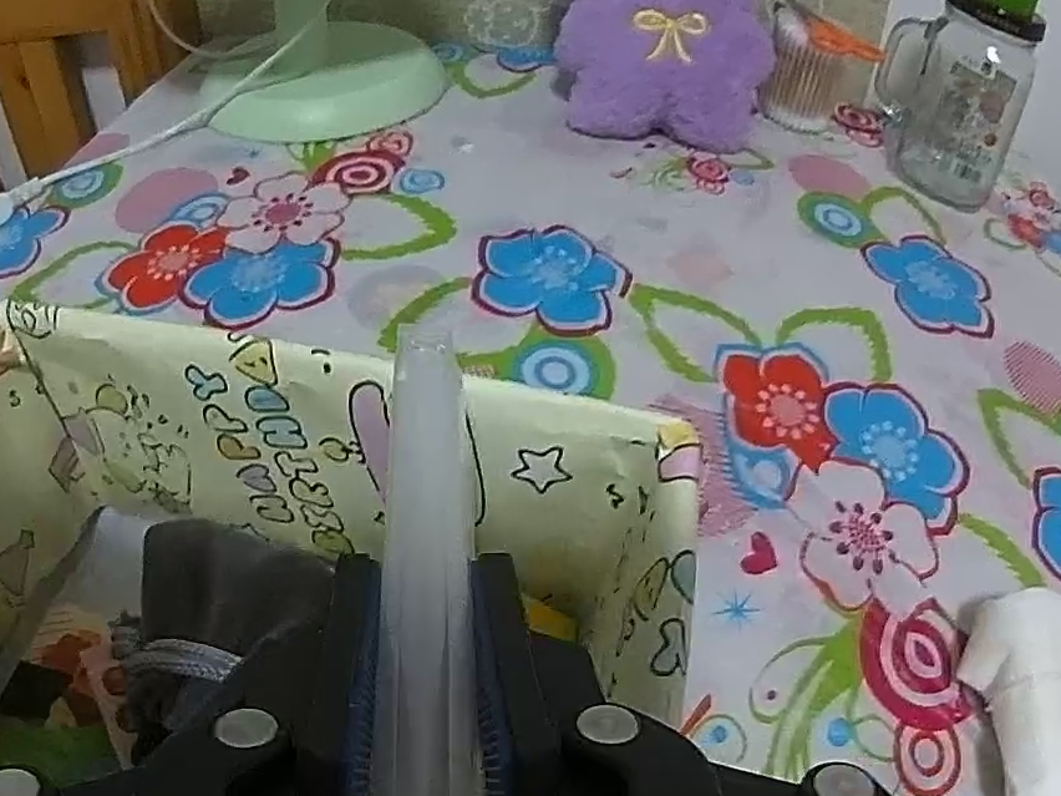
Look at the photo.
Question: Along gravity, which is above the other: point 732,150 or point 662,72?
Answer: point 662,72

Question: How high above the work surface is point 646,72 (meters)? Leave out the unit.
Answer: 0.048

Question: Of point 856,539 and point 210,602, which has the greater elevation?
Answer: point 210,602

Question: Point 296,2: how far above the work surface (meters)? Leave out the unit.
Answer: 0.072

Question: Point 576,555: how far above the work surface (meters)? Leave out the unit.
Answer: 0.051

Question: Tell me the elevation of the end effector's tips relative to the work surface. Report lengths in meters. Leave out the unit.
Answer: 0.105

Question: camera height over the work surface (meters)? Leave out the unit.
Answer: 0.224

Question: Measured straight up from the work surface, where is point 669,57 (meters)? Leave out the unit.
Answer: 0.059

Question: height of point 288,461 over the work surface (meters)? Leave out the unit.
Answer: 0.064

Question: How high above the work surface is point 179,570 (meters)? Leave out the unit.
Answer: 0.076

